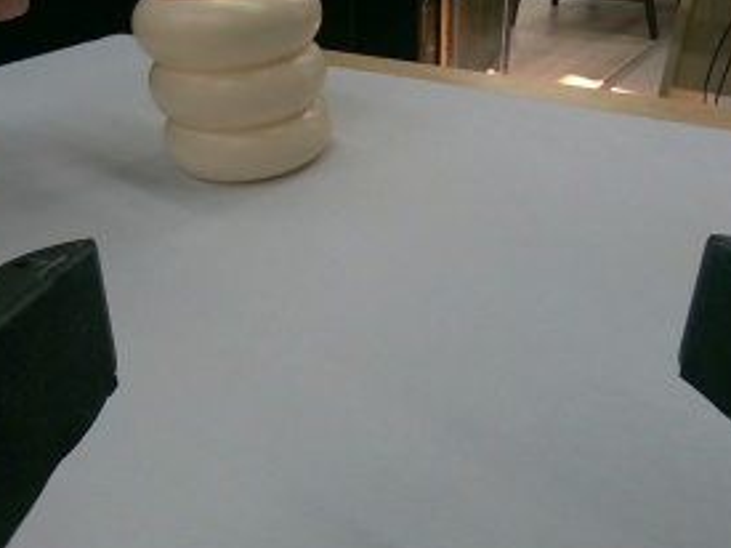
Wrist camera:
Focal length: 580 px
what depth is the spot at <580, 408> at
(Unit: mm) About 186 mm
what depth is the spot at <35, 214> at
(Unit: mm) About 319 mm
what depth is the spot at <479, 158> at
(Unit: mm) About 343 mm
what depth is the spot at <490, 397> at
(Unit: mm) About 192 mm
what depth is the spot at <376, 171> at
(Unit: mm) About 336 mm
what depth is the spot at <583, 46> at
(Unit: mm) About 2914 mm
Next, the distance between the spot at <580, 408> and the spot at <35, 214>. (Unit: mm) About 297 mm
